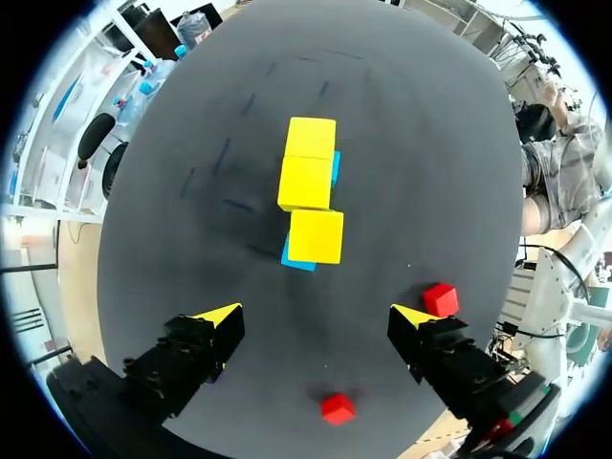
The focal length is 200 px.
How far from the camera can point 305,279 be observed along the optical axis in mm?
202

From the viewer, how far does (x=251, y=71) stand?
0.691ft

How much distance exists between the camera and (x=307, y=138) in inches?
4.58

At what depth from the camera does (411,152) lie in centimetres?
20.8

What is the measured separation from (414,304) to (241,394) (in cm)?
25.6

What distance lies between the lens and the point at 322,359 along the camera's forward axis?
0.654 feet

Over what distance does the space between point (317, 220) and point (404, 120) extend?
0.201 metres

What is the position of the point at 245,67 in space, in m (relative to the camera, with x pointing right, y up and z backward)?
(-0.105, 0.249, -0.211)

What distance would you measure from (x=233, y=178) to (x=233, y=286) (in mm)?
119

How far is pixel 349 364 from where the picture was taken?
19.9 centimetres

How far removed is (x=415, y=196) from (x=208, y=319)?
223 millimetres

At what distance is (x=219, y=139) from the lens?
206mm

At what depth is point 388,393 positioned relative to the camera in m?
0.198

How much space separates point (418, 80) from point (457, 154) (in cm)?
13.3

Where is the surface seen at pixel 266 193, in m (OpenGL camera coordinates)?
(-0.051, 0.042, -0.205)

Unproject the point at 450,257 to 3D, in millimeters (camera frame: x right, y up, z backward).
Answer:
(165, -29, -204)

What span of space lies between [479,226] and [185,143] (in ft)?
1.338

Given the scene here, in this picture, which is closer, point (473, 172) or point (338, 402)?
point (338, 402)

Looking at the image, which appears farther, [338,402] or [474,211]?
[474,211]

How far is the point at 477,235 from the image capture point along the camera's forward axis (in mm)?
205
